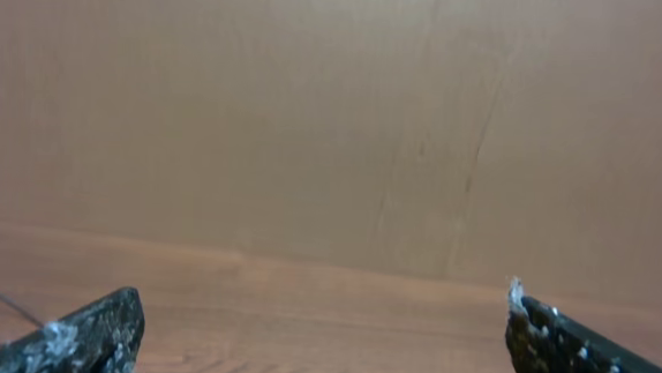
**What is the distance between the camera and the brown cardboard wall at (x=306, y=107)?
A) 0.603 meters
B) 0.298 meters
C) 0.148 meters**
A)

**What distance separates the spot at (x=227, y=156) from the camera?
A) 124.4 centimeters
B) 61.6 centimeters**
B)

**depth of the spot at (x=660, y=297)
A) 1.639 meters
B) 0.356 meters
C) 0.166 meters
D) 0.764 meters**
D)

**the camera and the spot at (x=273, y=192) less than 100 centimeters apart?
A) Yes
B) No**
A)

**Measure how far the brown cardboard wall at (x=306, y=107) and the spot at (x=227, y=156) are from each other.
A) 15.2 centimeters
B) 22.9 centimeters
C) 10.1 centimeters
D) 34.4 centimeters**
A)

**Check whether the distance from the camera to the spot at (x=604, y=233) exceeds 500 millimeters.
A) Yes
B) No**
A)

